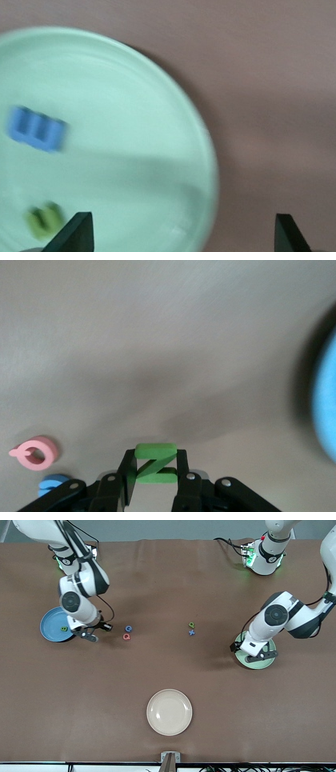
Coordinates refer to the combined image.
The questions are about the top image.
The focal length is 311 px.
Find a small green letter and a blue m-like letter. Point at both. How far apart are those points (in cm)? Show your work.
Small green letter: pixel (45, 221), depth ~ 23.1 cm
Blue m-like letter: pixel (36, 128), depth ~ 21.4 cm
Gap in the image plane ~ 7.0 cm
Depth gap = 23.1 - 21.4 = 1.7 cm
Distance = sqrt(gap in the image plane**2 + depth gap**2) = sqrt(7.0**2 + 1.7**2) = 7.2 cm
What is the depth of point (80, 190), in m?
0.229
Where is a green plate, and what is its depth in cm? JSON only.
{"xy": [185, 126], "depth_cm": 20.7}
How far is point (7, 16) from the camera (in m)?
0.215
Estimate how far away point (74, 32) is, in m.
0.186
